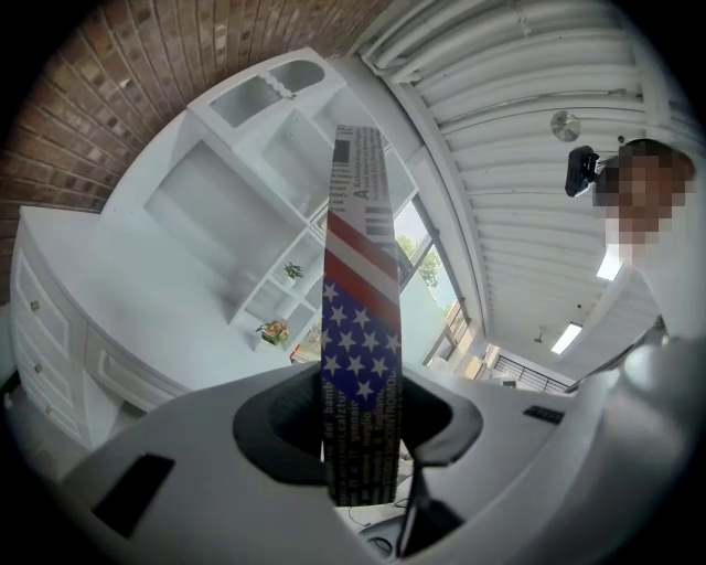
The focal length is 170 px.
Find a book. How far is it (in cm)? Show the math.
Location: (359, 330)
Opposite edges: (322, 315), (399, 315)
Span in the image = 399 − 322 = 77 px
True span ≈ 4.2 cm
Depth = focal length × true span ÷ span in the image = 170 × 4.2 ÷ 77 = 9.3 cm
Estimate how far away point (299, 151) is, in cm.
72.6
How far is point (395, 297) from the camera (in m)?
0.092
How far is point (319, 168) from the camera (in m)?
0.772
